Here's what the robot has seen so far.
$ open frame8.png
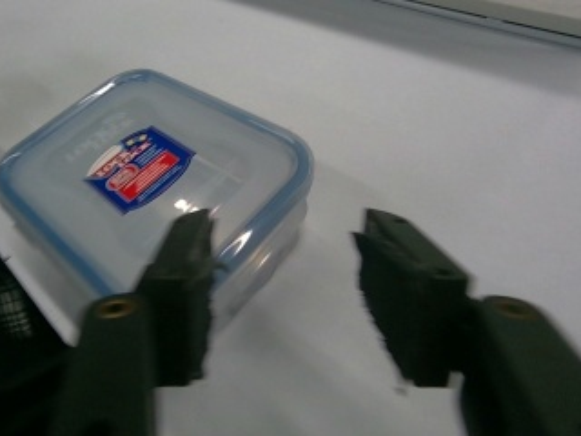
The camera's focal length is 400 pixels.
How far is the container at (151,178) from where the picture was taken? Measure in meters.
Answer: 0.149 m.
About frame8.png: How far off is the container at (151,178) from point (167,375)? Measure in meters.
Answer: 0.093 m.
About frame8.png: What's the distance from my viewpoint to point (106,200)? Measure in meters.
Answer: 0.144 m.
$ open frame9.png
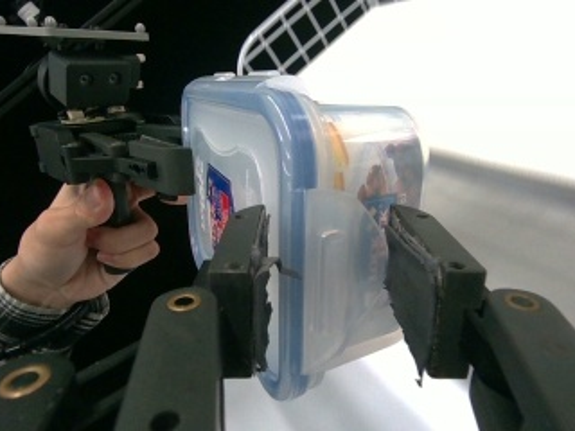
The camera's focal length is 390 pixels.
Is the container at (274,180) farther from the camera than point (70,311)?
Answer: No.
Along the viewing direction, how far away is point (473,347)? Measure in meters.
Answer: 0.070 m.
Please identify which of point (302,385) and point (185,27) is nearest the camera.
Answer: Point (302,385).
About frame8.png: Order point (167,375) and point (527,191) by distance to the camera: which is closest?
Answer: Point (167,375).
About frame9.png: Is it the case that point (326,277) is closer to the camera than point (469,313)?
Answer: No.
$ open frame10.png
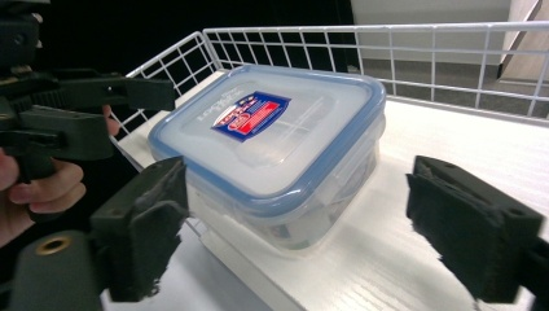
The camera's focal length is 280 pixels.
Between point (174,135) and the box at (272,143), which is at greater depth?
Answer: Point (174,135).
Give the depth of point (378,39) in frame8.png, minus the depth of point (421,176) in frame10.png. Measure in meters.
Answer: 0.184 m.
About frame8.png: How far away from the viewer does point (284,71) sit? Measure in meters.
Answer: 0.261 m.
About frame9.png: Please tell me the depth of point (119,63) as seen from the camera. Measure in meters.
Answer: 0.250 m.
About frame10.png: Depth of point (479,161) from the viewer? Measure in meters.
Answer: 0.146 m.
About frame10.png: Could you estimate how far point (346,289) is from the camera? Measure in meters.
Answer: 0.119 m.
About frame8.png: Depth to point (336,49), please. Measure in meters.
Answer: 0.269 m.
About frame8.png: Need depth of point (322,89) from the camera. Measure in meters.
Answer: 0.247 m.
